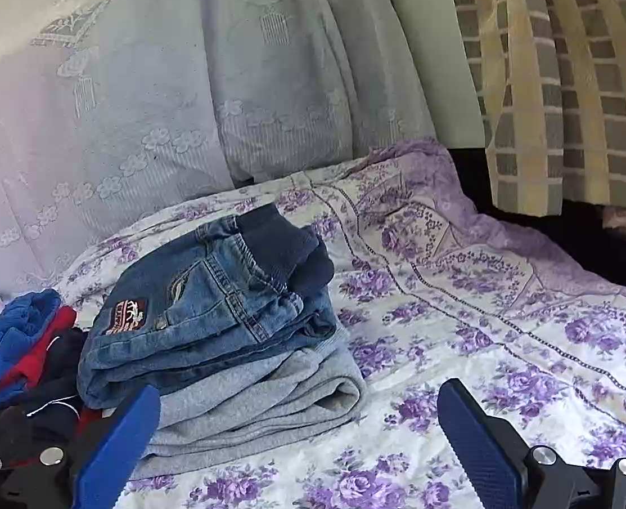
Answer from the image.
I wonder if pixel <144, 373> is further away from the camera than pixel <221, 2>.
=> nope
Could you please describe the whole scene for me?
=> A folded denim garment rests on a grey folded one, on a white sheet with purple flowers. More clothes in blue, red and dark colours lie at the left edge. Pale curtain-like fabric hangs behind, with a checked one at the upper right, and two blue-padded gripper jaws show at the bottom.
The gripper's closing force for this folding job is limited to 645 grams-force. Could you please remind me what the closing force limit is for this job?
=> The closing force limit is 645 grams-force.
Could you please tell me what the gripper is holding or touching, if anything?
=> The gripper does not appear to be holding anything; its jaws are open.
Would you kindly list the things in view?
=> Folded jeans, grey folded garment, red, blue and dark clothes, floral sheet, curtains, gripper jaws
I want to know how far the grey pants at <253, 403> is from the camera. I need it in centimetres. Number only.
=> 23.8
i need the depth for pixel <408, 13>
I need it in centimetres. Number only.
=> 65.4
